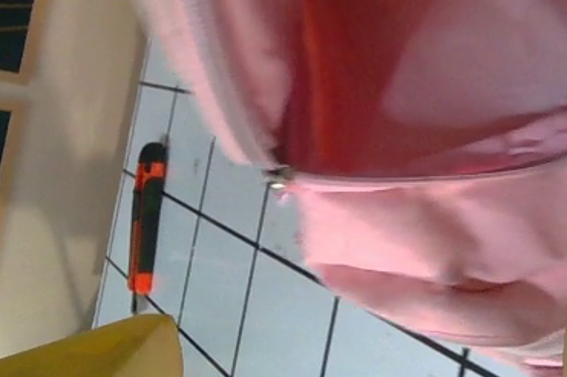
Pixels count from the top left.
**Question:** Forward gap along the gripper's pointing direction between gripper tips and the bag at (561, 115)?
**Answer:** 4.0 in

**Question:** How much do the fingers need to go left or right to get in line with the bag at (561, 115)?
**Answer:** 2.4 in right

